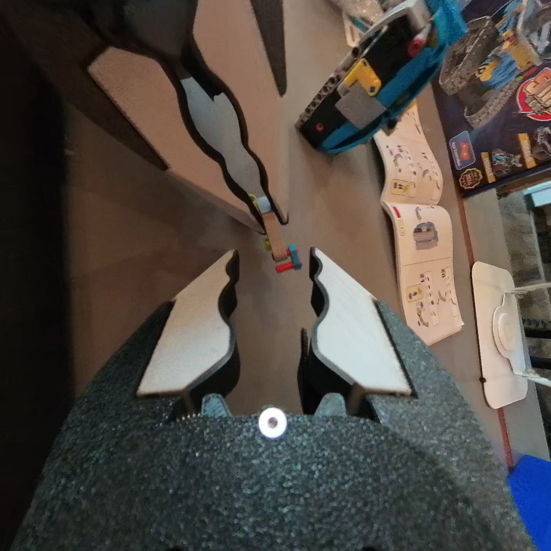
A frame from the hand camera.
The depth of pixel (240, 391) is 171 mm.
Comparing how far pixel (451, 185) and pixel (411, 392) are from the camera, the farther is pixel (451, 185).
The camera sees pixel (331, 307) at a depth of 89 mm.
In this image, the depth of pixel (114, 248) is roughly 145 mm.
The picture puts pixel (410, 358) at a depth of 70 mm.
From where the picture was taken, pixel (527, 165) is about 317 mm away.
Taking depth into account, pixel (410, 358) and pixel (411, 392) are 12 mm apart.
